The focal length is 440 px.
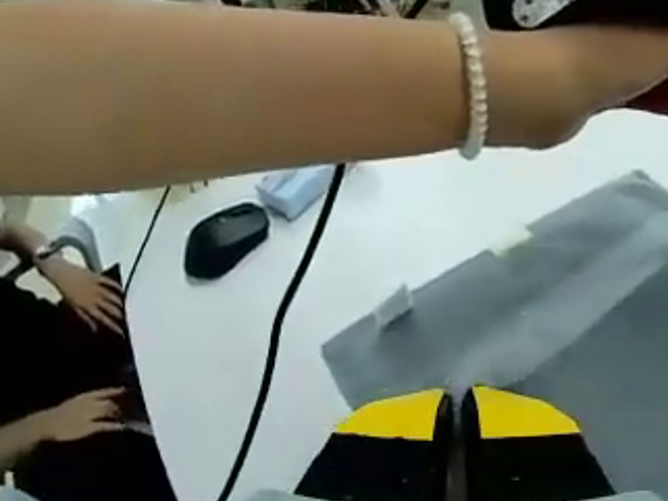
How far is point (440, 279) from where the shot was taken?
349 mm

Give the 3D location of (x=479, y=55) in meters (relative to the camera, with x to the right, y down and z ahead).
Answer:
(0.047, -0.066, 0.132)

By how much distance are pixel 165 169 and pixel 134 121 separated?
0.071ft

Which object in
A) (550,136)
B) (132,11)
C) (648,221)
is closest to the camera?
(132,11)

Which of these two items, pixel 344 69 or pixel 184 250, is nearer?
pixel 344 69

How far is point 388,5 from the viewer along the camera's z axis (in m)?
1.864

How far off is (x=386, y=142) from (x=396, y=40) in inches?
1.42

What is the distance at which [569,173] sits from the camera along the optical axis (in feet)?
1.252

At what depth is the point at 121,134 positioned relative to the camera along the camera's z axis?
0.436ft

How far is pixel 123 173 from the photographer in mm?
145

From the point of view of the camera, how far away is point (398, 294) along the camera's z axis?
0.314m

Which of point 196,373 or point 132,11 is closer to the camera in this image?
point 132,11

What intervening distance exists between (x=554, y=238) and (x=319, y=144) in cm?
27.1

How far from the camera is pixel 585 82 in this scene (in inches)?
5.23

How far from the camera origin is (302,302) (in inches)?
14.87

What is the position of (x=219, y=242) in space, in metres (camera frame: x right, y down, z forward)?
(-0.112, -0.006, 0.421)

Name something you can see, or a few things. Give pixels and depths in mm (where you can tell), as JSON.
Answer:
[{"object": "black computer mouse", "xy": [225, 238], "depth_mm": 424}, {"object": "pearl bracelet", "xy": [477, 92]}, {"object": "black cable", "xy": [284, 312]}]

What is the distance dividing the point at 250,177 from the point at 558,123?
429 mm
